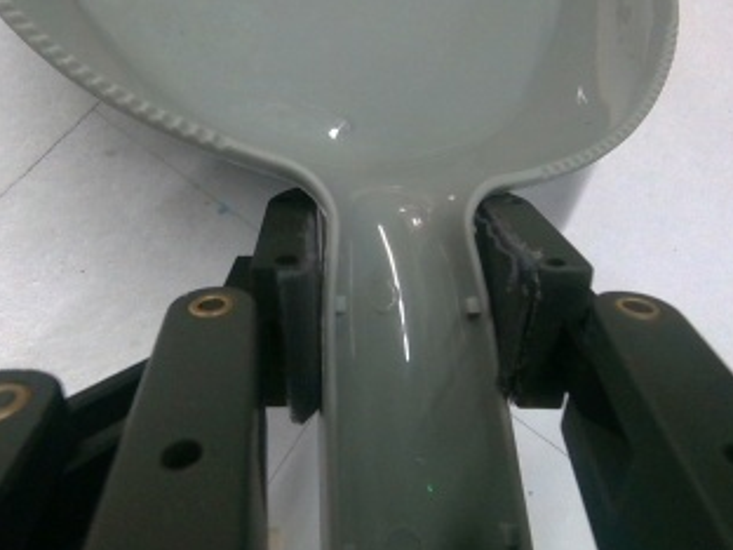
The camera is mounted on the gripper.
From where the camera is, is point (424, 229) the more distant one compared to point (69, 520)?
Yes
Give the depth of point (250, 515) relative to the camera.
1.9 inches
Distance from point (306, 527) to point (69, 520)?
2.7 inches
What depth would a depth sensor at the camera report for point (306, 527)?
4.7 inches
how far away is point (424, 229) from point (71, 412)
2.6 inches
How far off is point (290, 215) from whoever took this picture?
3.9 inches
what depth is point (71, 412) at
2.7 inches
